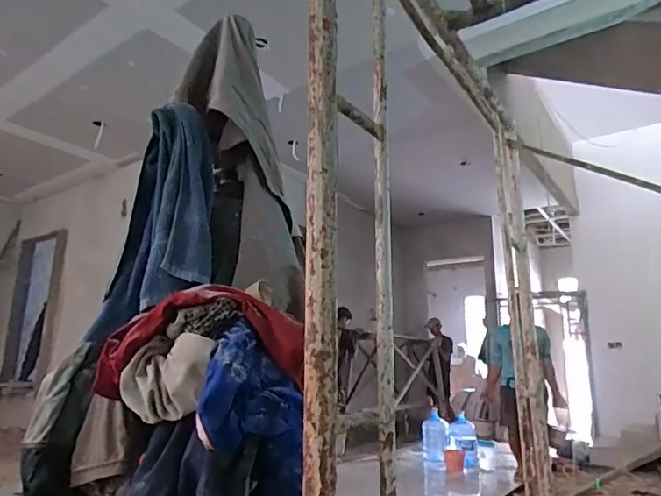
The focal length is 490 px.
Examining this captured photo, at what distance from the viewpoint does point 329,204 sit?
2.246 feet

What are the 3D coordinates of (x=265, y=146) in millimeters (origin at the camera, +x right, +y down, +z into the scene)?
(-140, -217, 1055)

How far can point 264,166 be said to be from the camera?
1.033 meters

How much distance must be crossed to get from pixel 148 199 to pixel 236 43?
0.444 meters

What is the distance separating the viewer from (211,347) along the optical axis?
703 mm

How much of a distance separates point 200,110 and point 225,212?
0.860ft

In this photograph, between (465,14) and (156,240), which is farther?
(465,14)

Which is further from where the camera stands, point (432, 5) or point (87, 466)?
point (432, 5)

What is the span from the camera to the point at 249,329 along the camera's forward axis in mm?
744

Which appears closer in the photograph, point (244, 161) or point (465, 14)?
point (244, 161)

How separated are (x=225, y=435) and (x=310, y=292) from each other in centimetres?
21.5

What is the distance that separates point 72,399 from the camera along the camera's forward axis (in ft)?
2.783

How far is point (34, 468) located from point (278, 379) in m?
0.424

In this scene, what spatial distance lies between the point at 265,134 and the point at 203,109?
0.147m

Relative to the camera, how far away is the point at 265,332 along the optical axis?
0.744m

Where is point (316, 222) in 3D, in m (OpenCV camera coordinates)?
(-0.020, -0.036, 0.678)

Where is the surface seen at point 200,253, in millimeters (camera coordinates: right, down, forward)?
(-233, 10, 880)

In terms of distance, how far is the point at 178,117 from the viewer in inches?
37.69

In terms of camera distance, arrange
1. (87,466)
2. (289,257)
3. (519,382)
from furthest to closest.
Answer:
(519,382) > (289,257) > (87,466)

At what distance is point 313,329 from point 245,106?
1.987 ft

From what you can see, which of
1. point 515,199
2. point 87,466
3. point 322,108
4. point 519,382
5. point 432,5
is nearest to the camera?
point 322,108

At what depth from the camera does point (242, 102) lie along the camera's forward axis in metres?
1.057

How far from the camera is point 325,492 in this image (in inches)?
23.55
